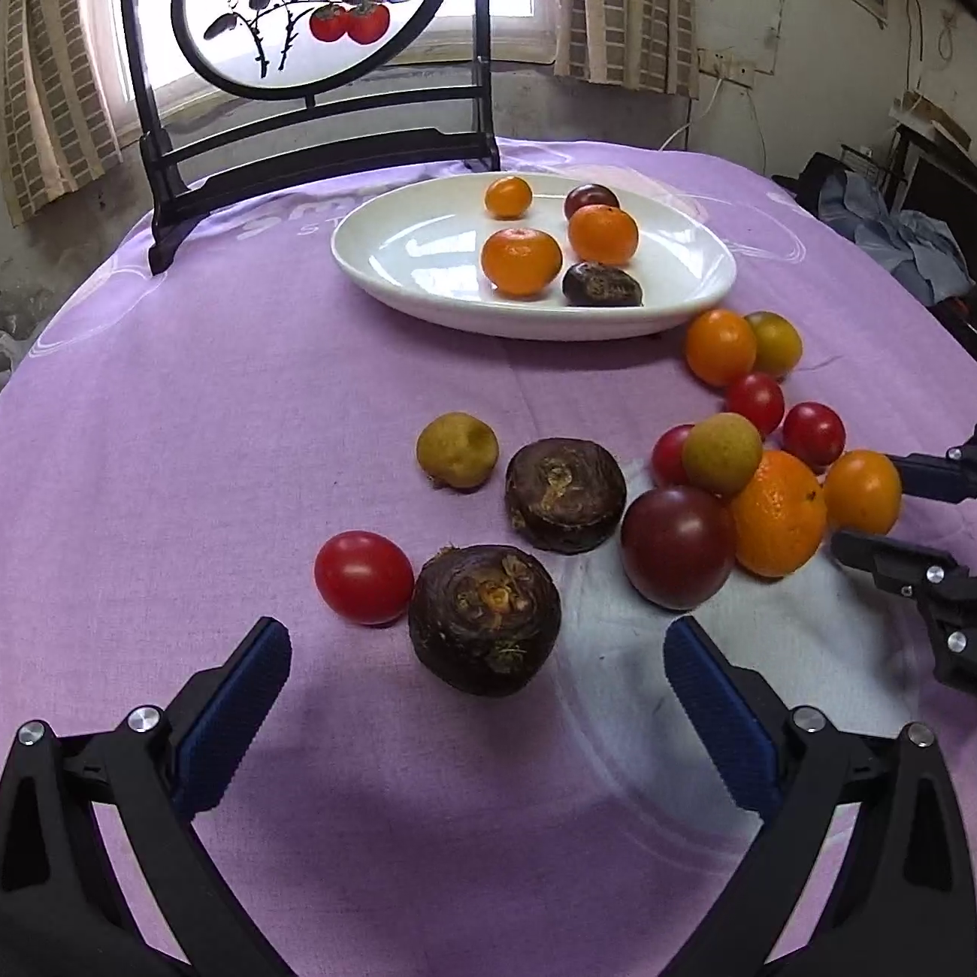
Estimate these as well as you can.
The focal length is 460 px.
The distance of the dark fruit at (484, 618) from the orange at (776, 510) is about 4 inches.
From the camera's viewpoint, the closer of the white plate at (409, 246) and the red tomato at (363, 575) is the red tomato.
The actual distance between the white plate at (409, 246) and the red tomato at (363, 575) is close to 10 inches.
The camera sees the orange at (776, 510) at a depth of 5 inches.
